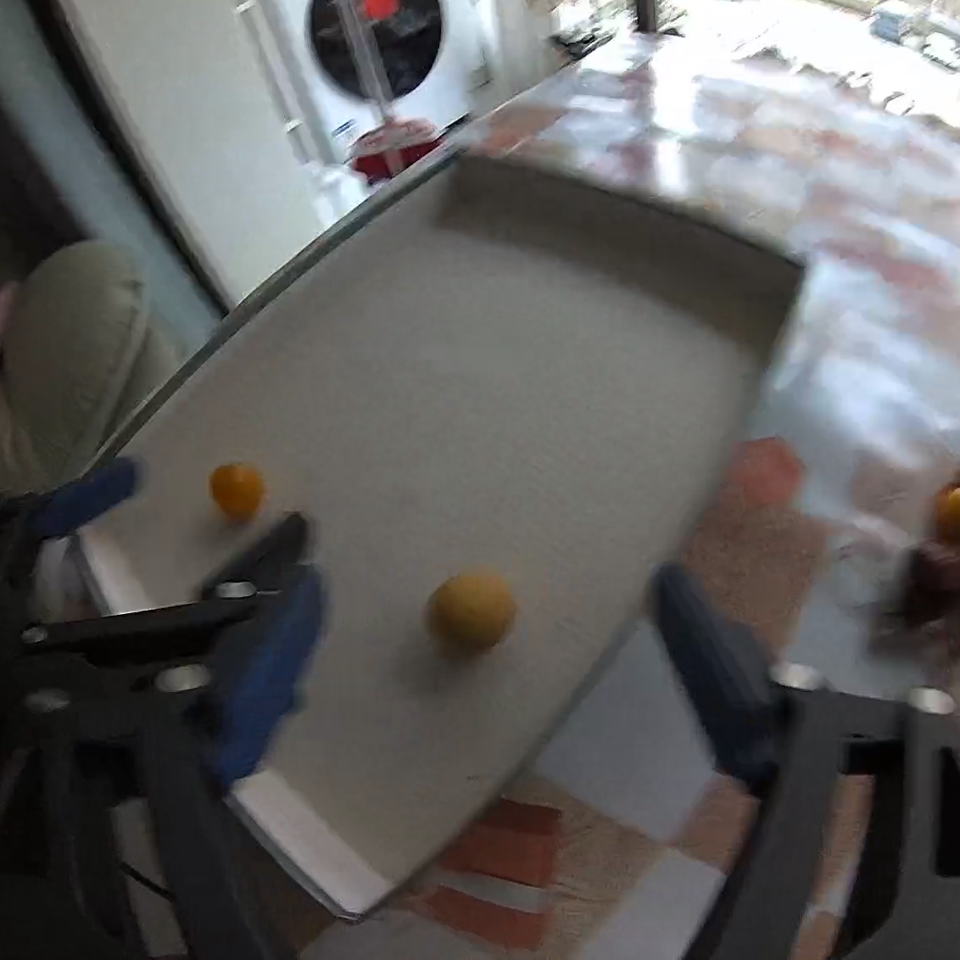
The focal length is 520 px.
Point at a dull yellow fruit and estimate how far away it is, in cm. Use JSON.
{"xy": [471, 611], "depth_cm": 14.0}
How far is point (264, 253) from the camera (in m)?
0.912
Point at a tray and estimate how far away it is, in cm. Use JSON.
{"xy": [501, 367], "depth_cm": 21.8}
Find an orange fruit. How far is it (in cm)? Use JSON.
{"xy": [236, 490], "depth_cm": 18.4}
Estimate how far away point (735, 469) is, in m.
0.180
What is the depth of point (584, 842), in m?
0.121
